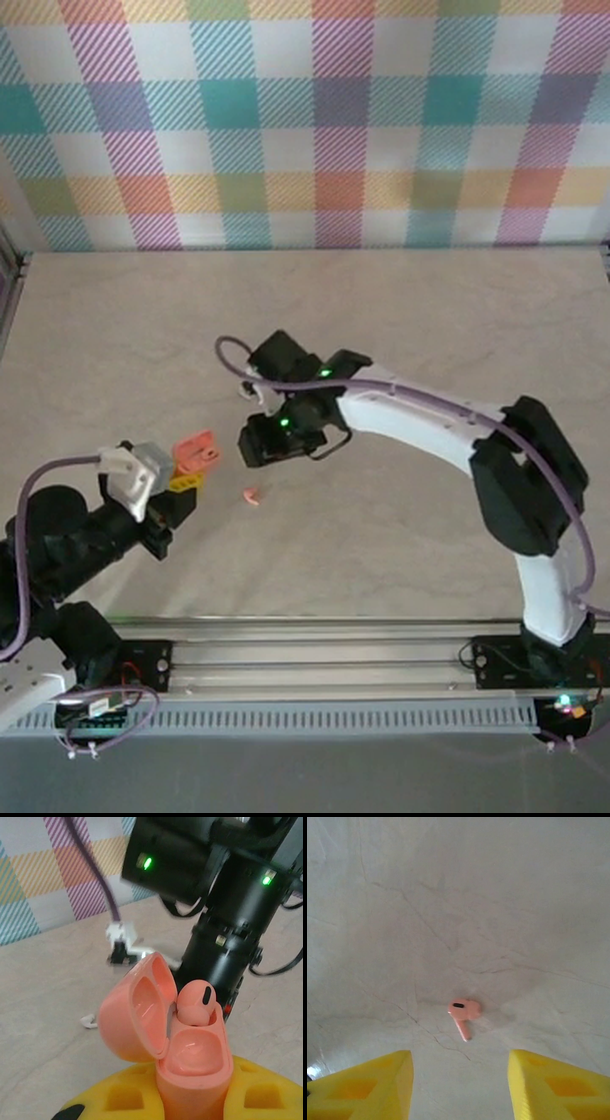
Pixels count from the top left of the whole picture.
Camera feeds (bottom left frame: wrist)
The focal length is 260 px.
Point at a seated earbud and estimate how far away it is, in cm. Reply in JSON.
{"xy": [196, 1003], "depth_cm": 9.4}
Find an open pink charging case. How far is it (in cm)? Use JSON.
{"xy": [194, 1068], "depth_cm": 7.1}
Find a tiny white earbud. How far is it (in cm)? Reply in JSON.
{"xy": [89, 1020], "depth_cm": 40.3}
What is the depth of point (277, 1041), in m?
0.39
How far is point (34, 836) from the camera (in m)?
0.53
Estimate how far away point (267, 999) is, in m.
0.45
